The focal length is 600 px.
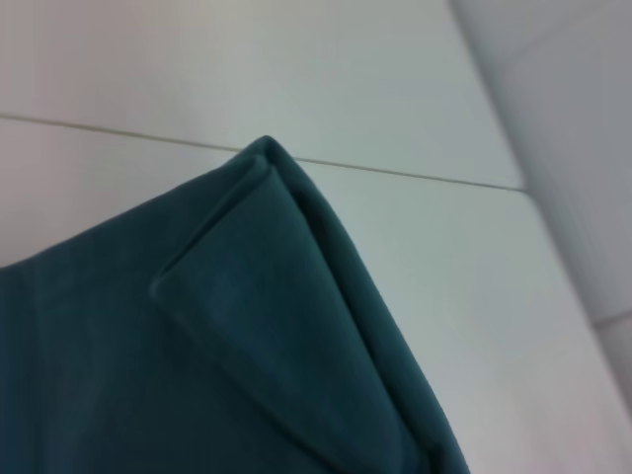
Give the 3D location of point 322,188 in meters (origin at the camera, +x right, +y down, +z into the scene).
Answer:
(0.011, -0.045, 0.504)

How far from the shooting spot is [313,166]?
20.06 inches

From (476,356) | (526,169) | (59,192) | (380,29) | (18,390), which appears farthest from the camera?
(526,169)

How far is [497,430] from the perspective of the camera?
52.1cm

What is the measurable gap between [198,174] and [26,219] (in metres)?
0.126

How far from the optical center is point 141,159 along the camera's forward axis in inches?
15.40

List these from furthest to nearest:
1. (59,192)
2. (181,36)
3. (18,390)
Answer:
(181,36) → (59,192) → (18,390)

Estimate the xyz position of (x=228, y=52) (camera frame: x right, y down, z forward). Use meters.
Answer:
(-0.067, -0.156, 0.499)

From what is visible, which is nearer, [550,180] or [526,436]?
[526,436]

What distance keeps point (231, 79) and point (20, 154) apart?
196 millimetres

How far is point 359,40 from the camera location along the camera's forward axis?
659 millimetres

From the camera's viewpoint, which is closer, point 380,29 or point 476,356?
point 476,356

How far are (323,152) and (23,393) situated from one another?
1.052ft

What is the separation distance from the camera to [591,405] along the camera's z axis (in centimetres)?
65.2

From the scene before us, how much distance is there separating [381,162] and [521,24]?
1.373ft

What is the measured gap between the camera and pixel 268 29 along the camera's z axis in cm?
55.1

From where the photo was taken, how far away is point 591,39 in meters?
0.787

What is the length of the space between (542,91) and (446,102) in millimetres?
179

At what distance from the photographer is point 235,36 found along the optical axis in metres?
0.514

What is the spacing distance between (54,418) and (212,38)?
0.326 m

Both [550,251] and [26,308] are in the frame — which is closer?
[26,308]

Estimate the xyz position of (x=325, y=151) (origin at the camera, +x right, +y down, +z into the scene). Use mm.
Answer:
(14, -79, 530)

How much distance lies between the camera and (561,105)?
0.815 meters
